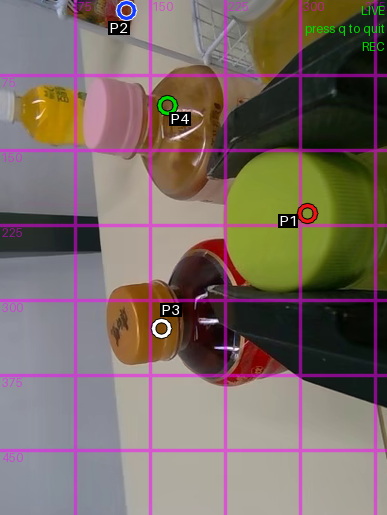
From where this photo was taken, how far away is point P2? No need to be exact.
46 centimetres

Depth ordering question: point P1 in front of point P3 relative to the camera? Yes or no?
Yes

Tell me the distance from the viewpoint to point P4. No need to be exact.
16 centimetres

